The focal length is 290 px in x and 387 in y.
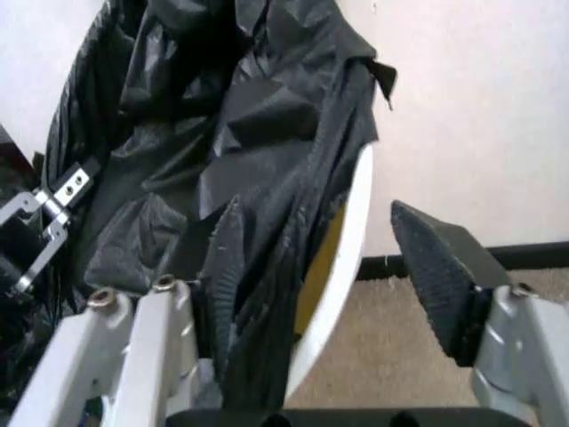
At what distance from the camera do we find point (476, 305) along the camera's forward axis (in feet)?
0.270

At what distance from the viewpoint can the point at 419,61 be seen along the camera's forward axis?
16.74 inches

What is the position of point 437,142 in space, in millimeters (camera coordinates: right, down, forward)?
(267, -93, 487)

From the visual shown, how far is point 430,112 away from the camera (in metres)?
0.462

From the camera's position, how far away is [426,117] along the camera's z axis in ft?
1.536

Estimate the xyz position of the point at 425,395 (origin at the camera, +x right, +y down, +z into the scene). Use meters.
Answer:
(0.262, 0.246, 0.518)

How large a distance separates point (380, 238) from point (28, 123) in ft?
2.550

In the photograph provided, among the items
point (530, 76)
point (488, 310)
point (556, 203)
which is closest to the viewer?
point (488, 310)

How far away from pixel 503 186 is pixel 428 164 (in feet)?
0.458

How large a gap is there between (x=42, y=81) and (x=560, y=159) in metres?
0.931

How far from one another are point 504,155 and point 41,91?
0.857m

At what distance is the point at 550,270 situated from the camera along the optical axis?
581 mm

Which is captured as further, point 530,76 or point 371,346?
point 371,346

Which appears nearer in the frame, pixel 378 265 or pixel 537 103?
pixel 537 103

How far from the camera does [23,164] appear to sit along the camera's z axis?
0.673m

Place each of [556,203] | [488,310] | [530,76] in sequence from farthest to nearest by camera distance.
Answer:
[556,203], [530,76], [488,310]

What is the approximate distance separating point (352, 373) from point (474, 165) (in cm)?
36.9

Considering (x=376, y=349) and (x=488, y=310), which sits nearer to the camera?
(x=488, y=310)

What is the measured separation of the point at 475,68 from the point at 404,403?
43.0 centimetres

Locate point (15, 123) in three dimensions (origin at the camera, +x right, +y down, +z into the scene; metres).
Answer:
(-0.572, -0.148, 0.611)

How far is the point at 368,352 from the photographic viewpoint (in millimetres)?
591

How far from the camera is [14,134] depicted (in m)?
0.629

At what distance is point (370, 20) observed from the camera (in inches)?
16.02
